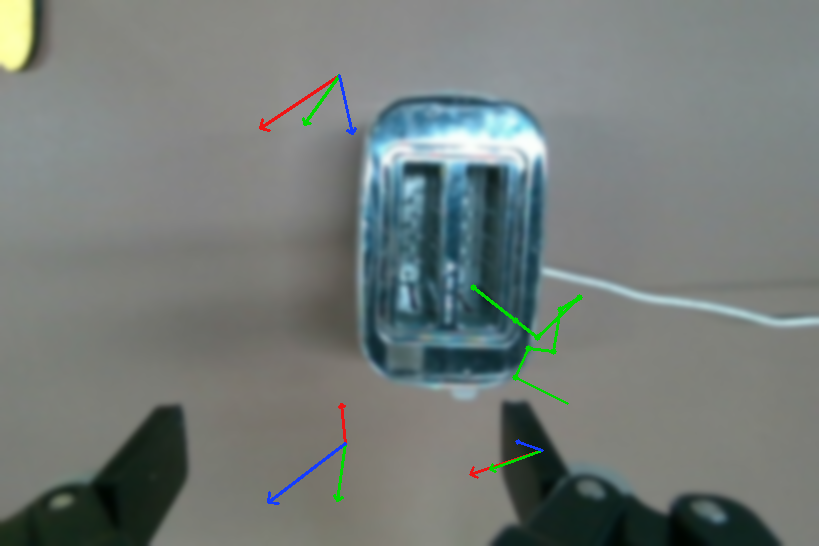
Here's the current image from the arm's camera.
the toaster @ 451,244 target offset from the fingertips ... right by 7.6 centimeters, up by 0.1 centimeters and forward by 30.0 centimeters
